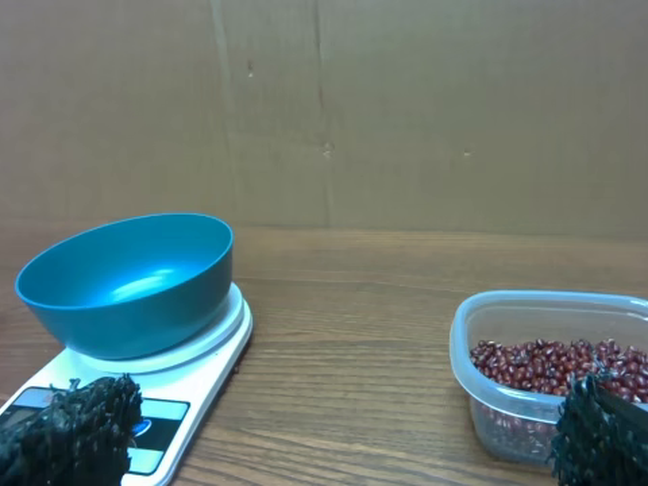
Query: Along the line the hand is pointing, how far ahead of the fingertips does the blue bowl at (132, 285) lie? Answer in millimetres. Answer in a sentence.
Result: To be level with the blue bowl at (132, 285), the gripper must still advance 300 mm.
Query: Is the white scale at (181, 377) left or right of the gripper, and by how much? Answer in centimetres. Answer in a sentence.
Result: Lining my fingers up with the white scale at (181, 377) takes a sideways move of 13.5 cm to the left.
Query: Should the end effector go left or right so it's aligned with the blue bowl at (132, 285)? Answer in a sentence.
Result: Relative to the gripper, the blue bowl at (132, 285) is on the left.
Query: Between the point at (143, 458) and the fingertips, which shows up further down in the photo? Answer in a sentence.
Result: In the photo, the point at (143, 458) appears further down.
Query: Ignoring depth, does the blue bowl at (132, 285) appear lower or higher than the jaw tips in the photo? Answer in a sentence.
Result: The blue bowl at (132, 285) is higher in the photo.
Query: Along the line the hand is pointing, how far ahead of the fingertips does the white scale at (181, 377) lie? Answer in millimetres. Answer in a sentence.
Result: For the fingertips to be even with the white scale at (181, 377), the arm must advance 194 mm.
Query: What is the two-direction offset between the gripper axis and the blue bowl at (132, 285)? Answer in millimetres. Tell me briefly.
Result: Move 219 mm to the left and 147 mm down.
